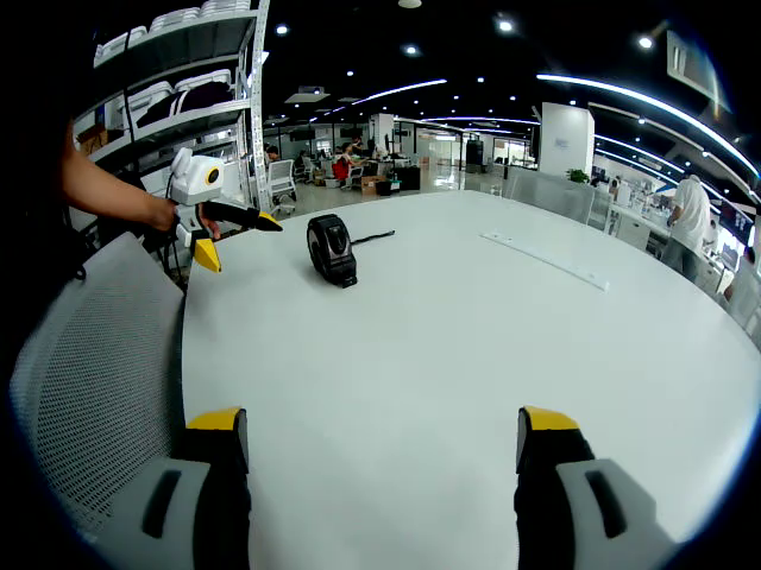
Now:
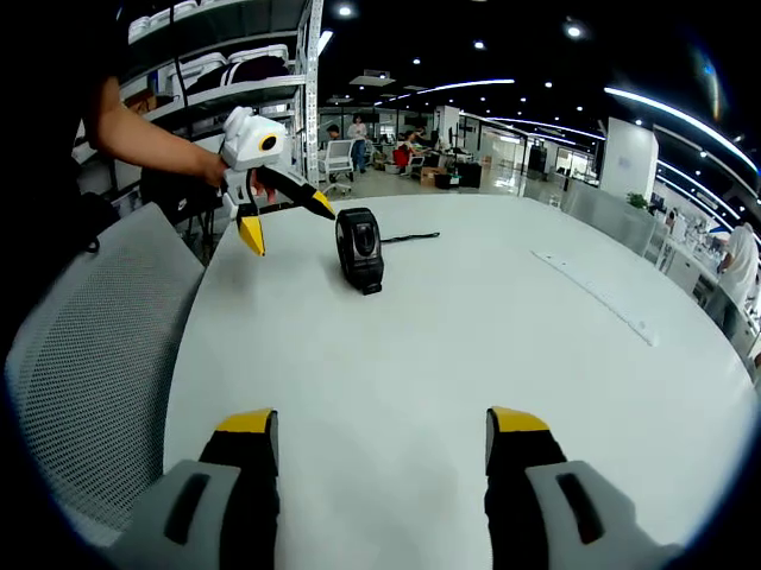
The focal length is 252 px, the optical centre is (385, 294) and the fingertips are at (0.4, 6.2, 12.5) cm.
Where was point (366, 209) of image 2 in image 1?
[333, 215]
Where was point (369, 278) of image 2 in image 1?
[344, 273]
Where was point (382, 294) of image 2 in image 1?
[358, 286]
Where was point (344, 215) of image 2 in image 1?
[315, 222]
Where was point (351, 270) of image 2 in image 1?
[328, 268]
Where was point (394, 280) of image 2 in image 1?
[365, 275]
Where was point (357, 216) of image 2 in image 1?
[327, 221]
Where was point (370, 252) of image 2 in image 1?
[343, 250]
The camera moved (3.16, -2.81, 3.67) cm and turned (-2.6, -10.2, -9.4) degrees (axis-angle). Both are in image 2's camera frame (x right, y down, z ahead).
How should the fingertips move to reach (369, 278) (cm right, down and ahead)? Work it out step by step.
Same point in image 1: (344, 273)
Lens distortion: small
Without the rotation = (344, 273) rotated by (2.6, 10.2, 9.4) degrees = (394, 259)
Shift in x = 394 - 369 = 25 px
Pixels from centre = 394 - 385 = 9 px
Depth = (focal length * move right - pixels from centre * move ahead) / shift = (252 * 3.16 - 9 * 3.67) / 25 = (796.32 - 33.03) / 25 = 763.29 / 25 = 30.5 cm
Right of the camera = (x - centre x) * depth / focal length = (369 - 385) * 30.5 / 252 = -1.9 cm
Down from the camera = (y - centre y) * depth / focal length = (278 - 294) * 30.5 / 252 = -1.9 cm
Offset = (right, down, depth) - fingertips = (-1.9, -1.9, 30.5) - (0.4, 6.2, 12.5) = (-2.3, -8.1, 18.0) cm
Between the fingers? no
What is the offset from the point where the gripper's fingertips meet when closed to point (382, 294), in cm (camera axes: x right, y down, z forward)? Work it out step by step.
Same point in image 1: (358, 286)
Lens distortion: small
Without the rotation = (358, 286) rotated by (2.6, 10.2, 9.4) degrees = (405, 274)
Shift in x = 405 - 382 = 23 px
Pixels from centre = 405 - 385 = 20 px
Depth = (focal length * move right - pixels from centre * move ahead) / shift = (252 * 3.16 - 20 * 3.67) / 23 = (796.32 - 73.4) / 23 = 722.92 / 23 = 31.4 cm
Right of the camera = (x - centre x) * depth / focal length = (382 - 385) * 31.4 / 252 = -0.4 cm
Down from the camera = (y - centre y) * depth / focal length = (294 - 294) * 31.4 / 252 = 0.0 cm
Offset = (right, down, depth) - fingertips = (-0.4, 0.0, 31.4) - (0.4, 6.2, 12.5) = (-0.8, -6.2, 18.9) cm
Between the fingers? no
